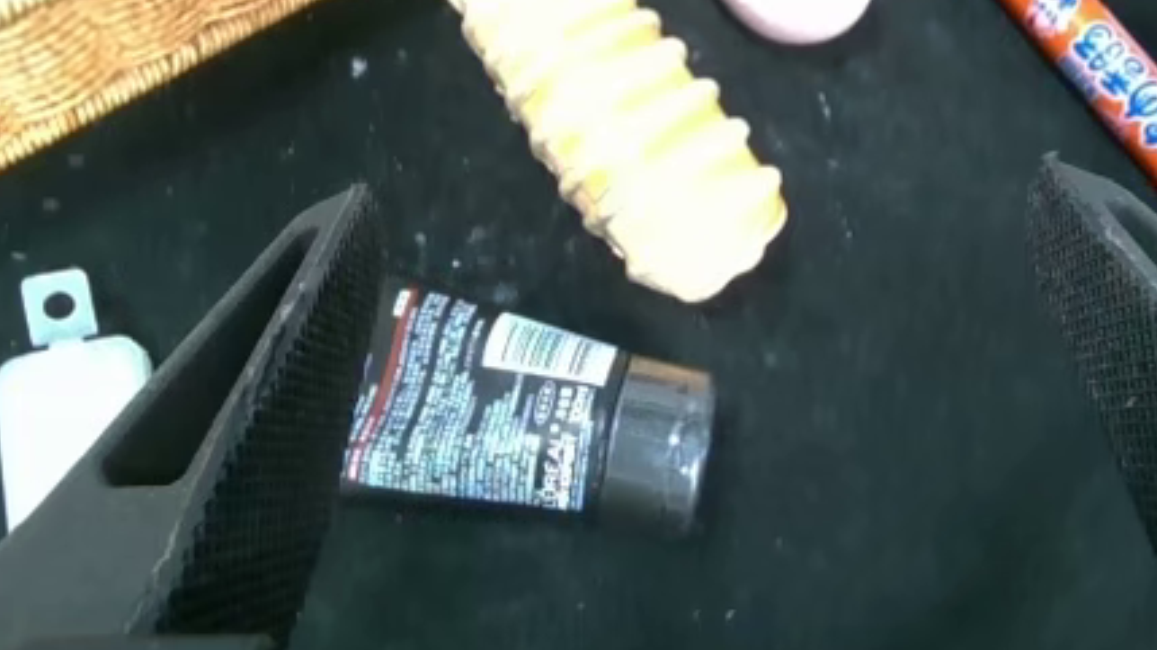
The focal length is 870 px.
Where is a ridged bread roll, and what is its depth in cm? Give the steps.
Location: (670, 190)
Edges: (540, 157), (686, 50)
Size in pixels = √((686 - 540)² + (157 - 50)²) = 181 px
Physical size ≈ 6.2 cm
Depth = focal length · physical size / size in pixels = 870 · 6.2 / 181 = 29.8 cm
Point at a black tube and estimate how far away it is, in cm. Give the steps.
Location: (516, 414)
Edges: (515, 505), (555, 331)
Size in pixels = √((555 - 515)² + (505 - 331)²) = 179 px
Physical size ≈ 4.9 cm
Depth = focal length · physical size / size in pixels = 870 · 4.9 / 179 = 23.8 cm
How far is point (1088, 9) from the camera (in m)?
0.370
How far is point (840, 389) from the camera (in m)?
0.304
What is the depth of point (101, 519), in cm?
6.7
